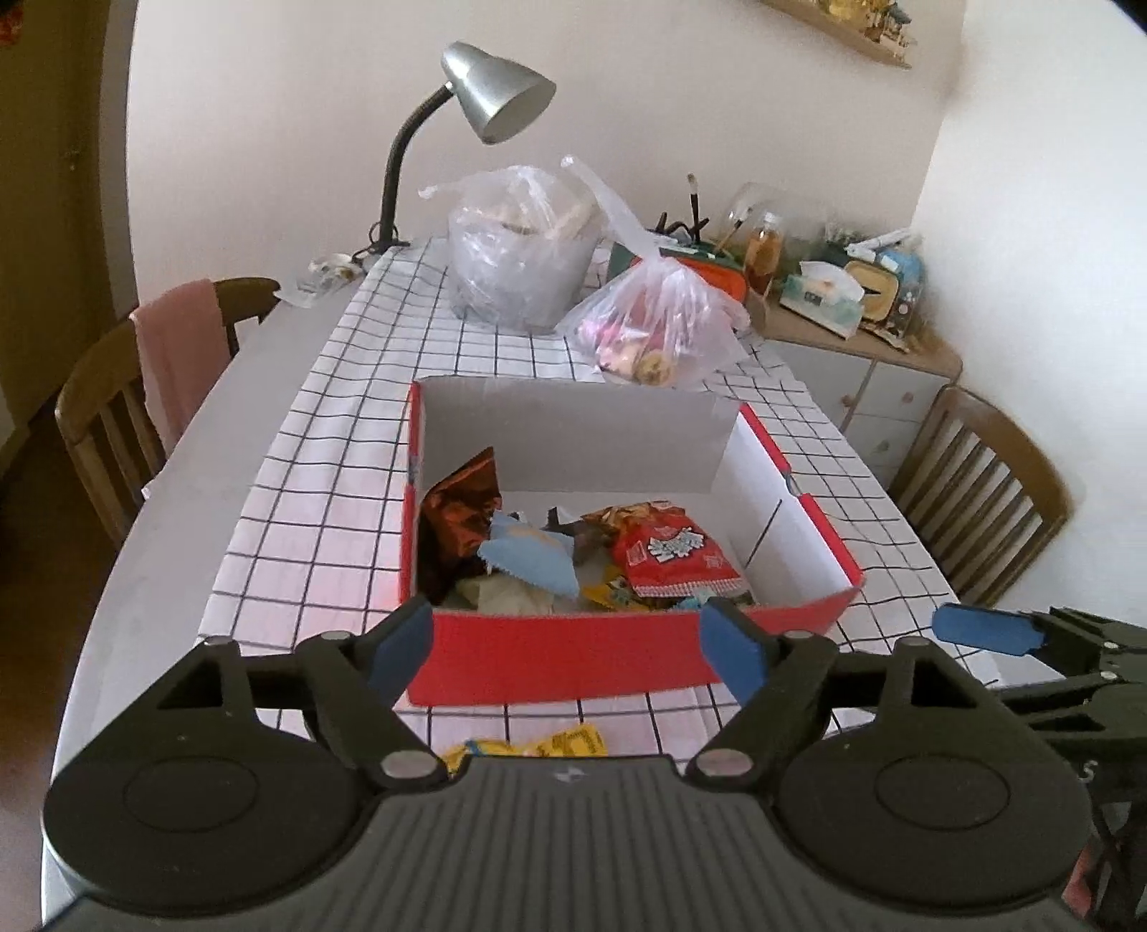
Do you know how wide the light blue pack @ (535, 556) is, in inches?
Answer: roughly 2.0 in
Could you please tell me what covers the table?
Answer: A white checked tablecloth with dark lines
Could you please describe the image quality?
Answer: Slightly soft and grainy, with muted colours
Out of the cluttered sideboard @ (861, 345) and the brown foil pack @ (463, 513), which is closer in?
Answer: Pretty sure it's the brown foil pack.
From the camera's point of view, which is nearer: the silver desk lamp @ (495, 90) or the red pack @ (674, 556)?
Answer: The red pack, by the look of it.
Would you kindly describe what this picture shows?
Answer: A dark gripper with blue-padded fingers is in front of an open red box with a pale interior holding several packets, with plastic bags, a desk lamp and a cluttered sideboard behind it.
